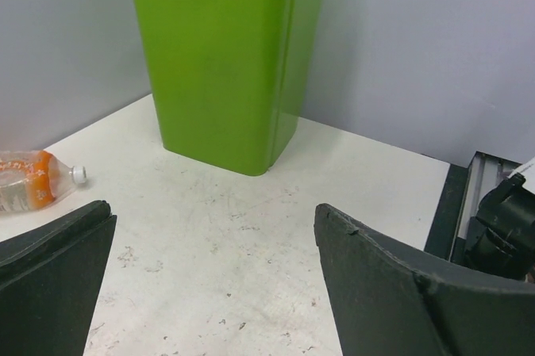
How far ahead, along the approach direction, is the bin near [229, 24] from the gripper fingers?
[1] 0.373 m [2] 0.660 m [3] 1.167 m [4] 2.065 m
1
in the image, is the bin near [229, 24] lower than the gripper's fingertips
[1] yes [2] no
2
